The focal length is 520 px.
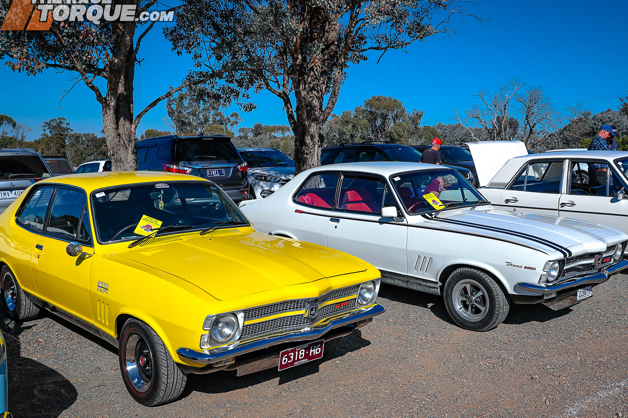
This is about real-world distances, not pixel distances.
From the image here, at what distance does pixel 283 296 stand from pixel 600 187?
19.2ft

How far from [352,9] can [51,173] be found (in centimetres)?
725

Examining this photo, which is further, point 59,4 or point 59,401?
point 59,4

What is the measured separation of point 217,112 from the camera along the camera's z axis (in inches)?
2217

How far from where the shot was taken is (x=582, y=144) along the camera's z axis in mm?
31250

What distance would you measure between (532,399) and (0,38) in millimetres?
10576

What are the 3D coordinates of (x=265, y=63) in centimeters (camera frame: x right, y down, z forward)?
(-117, -353, 1278)

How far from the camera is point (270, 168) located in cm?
1301

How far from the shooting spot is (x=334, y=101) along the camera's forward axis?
12057 mm

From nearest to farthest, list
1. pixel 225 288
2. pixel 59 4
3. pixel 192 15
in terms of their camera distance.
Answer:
pixel 225 288 < pixel 59 4 < pixel 192 15

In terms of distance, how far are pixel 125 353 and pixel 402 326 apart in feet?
9.31

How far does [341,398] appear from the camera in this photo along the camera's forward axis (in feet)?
12.8

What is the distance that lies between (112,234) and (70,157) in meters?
56.4

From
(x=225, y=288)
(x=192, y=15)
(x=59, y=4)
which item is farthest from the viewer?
(x=192, y=15)

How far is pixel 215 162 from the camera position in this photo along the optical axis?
11.1 meters

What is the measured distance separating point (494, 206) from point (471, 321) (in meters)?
1.75

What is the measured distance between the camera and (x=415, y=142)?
166ft

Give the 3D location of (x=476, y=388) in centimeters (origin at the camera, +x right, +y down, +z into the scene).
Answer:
(126, 139, 404)

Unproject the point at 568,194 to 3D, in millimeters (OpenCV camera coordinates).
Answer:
(3706, -207, 7568)

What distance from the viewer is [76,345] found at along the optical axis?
491 cm

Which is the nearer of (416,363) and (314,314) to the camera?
(314,314)

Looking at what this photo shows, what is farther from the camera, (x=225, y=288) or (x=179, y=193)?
(x=179, y=193)

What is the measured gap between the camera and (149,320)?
3468 mm
